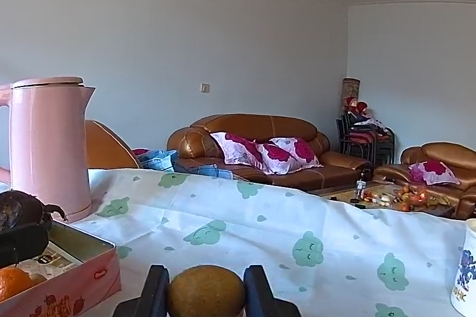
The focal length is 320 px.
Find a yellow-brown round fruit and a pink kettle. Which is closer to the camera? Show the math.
Yellow-brown round fruit: at (206, 297), depth ≈ 10.3 cm
Pink kettle: at (49, 170), depth ≈ 45.3 cm
Compare the depths: 10.3 < 45.3
Closer to the camera: yellow-brown round fruit
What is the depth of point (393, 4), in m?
3.42
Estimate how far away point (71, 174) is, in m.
0.48
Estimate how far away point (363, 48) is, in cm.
398.4
